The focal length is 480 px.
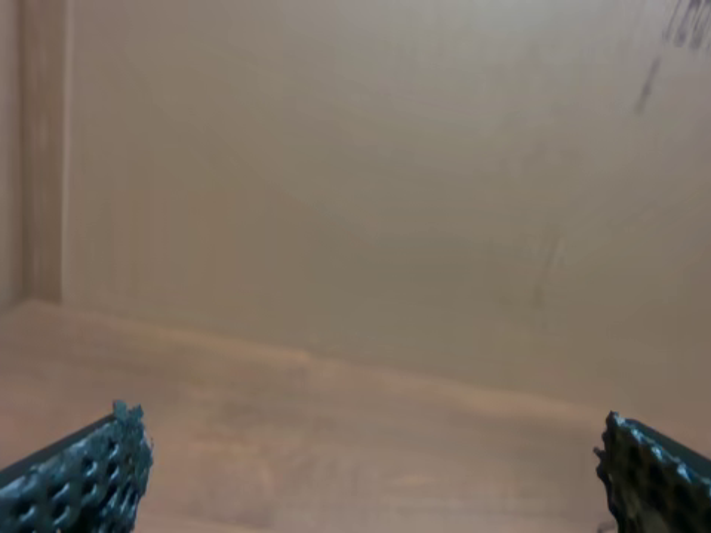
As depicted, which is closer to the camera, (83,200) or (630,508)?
(630,508)

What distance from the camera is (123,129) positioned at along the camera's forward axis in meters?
0.766

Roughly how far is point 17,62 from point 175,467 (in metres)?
0.639

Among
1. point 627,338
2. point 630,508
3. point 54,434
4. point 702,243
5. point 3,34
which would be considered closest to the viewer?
point 630,508

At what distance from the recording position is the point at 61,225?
0.823 meters

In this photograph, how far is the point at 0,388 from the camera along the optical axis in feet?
2.137

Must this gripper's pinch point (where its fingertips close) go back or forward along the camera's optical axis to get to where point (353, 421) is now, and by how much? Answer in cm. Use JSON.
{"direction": "forward", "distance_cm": 62.5}

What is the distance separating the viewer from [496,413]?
0.802 metres

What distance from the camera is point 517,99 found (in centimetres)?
72.0

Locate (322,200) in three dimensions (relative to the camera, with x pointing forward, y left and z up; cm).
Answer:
(78.7, 5.3, 10.7)

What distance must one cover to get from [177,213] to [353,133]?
1.046ft

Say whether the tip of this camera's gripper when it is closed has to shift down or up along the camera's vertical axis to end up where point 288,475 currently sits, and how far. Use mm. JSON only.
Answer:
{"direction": "down", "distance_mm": 228}

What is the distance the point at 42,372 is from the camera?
2.282ft

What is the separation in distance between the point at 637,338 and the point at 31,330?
3.357 ft

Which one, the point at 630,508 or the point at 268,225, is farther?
the point at 268,225

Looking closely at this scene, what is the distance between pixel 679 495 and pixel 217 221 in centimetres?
79.4

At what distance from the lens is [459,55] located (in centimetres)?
70.4

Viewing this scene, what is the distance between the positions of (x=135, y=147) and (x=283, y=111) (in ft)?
0.799

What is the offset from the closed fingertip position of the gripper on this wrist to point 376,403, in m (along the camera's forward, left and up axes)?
(0.674, -0.031, -0.185)

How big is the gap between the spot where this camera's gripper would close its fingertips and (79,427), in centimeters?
64.8

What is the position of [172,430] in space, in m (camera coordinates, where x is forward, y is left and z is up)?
(0.638, 0.238, -0.214)

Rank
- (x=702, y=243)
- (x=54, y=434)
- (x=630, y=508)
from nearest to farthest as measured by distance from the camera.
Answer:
(x=630, y=508) < (x=54, y=434) < (x=702, y=243)

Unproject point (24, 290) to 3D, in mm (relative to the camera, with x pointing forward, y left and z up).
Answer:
(864, 578, -43)

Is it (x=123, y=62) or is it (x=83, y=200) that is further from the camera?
(x=83, y=200)

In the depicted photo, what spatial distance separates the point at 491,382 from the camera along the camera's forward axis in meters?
0.882

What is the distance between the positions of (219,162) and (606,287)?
2.240 ft

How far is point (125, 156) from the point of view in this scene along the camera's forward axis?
0.779 m
